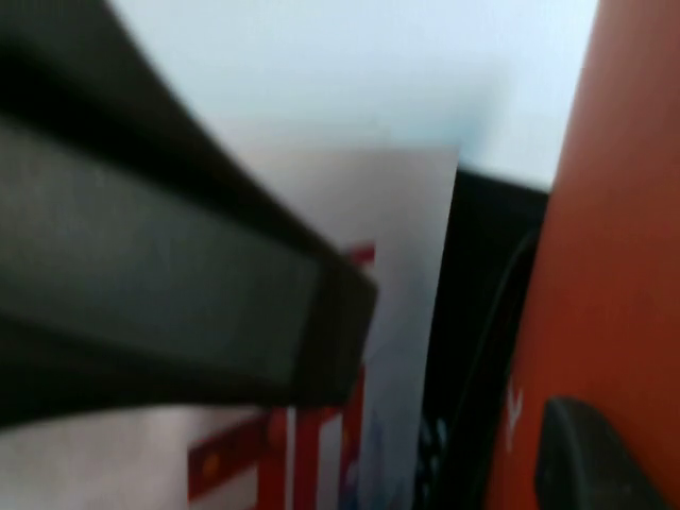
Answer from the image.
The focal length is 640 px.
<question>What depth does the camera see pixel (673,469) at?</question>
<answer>It's 8.6 centimeters away.</answer>
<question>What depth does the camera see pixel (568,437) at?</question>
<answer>It's 9.6 centimeters away.</answer>
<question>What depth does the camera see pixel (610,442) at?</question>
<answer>It's 9.3 centimeters away.</answer>
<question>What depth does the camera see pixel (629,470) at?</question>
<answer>It's 8.6 centimeters away.</answer>
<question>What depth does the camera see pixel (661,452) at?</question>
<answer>It's 8.9 centimeters away.</answer>
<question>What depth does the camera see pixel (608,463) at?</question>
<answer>It's 8.7 centimeters away.</answer>
